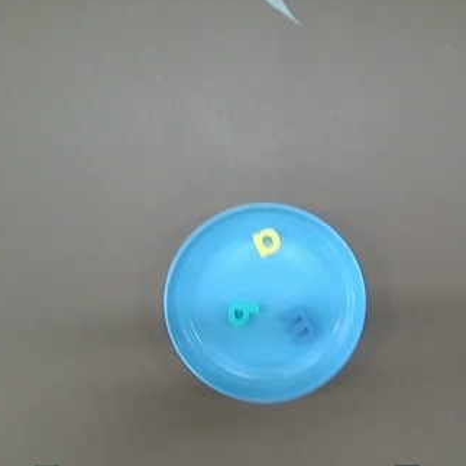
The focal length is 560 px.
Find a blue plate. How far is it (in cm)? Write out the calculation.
Pixel: (265, 295)
Edge pixels: (194, 232), (335, 373)
Size in the image = √((335 - 194)² + (373 - 232)²) = 199 px
Real size ≈ 19.8 cm
Distance = focal length × real size / size in the image = 560 × 19.8 / 199 = 55.7 cm
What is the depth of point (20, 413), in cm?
57.8
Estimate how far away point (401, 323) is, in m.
0.58
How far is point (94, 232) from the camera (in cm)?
56.1
